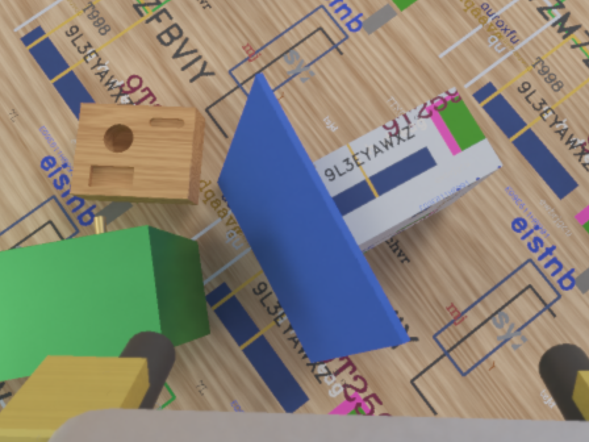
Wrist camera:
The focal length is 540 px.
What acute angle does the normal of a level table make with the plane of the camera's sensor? Around 82°
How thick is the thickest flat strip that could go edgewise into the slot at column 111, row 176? Around 0.6 inches
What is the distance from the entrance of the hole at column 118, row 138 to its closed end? Around 0.7 inches
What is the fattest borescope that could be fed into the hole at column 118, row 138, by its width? Around 0.9 inches
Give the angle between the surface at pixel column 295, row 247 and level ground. Around 68°
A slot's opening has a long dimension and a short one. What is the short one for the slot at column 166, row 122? Around 0.3 inches
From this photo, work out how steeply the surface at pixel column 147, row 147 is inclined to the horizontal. Around 0°
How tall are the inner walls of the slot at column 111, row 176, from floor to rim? Around 0.2 inches
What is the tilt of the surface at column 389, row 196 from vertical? Around 90°
